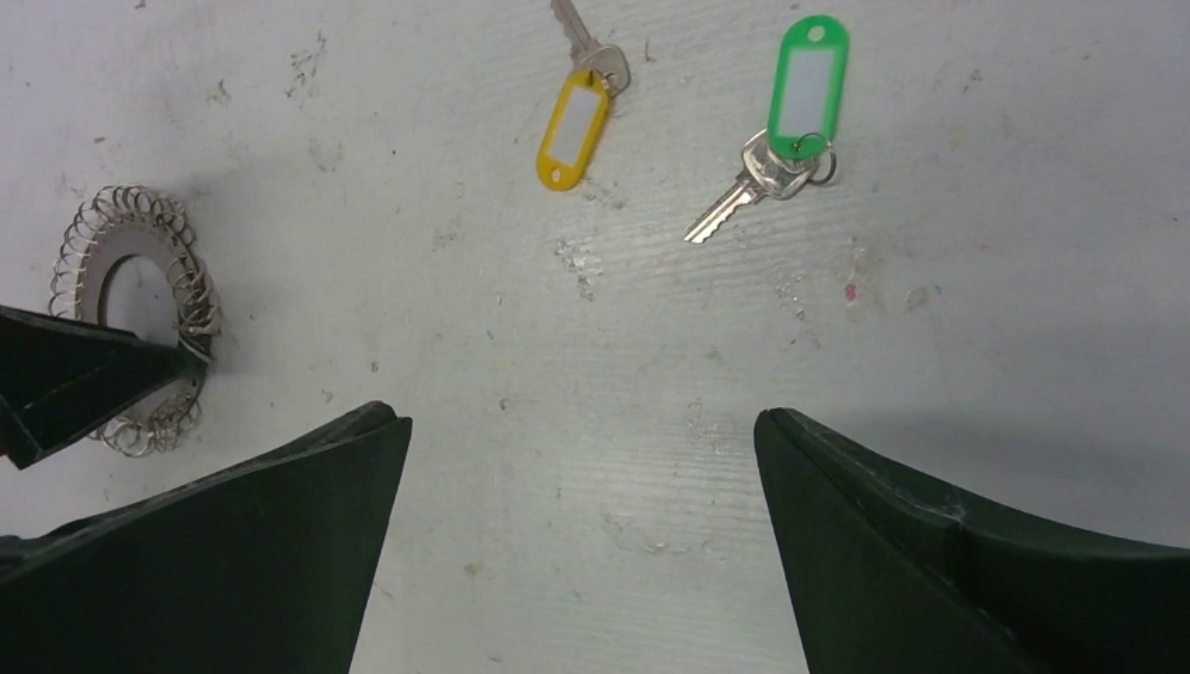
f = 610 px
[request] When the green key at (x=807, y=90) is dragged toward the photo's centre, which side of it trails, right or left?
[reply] right
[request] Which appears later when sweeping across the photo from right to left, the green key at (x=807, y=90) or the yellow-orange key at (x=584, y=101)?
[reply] the yellow-orange key
